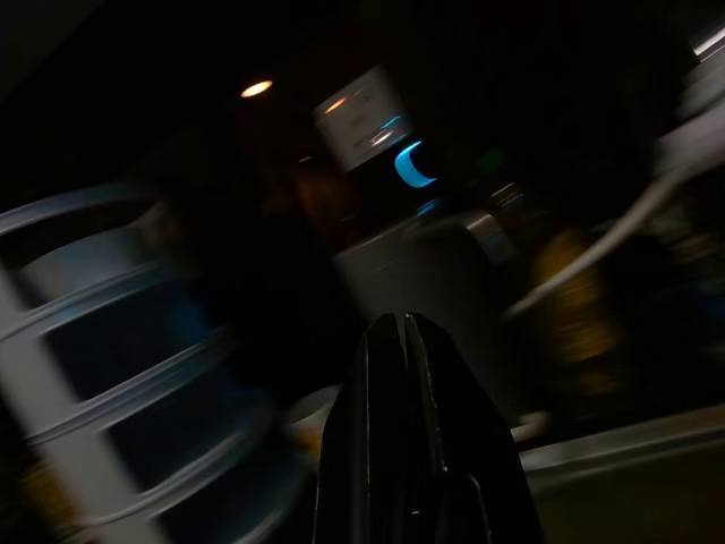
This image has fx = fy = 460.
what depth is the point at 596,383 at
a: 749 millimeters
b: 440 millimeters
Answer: b
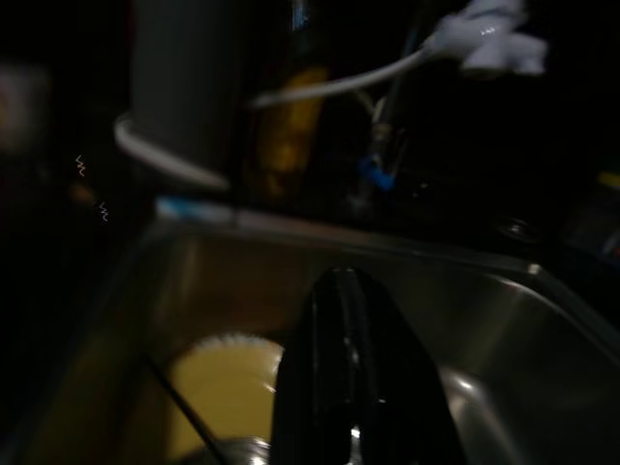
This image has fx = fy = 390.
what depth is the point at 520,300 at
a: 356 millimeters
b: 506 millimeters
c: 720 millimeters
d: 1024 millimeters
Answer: b
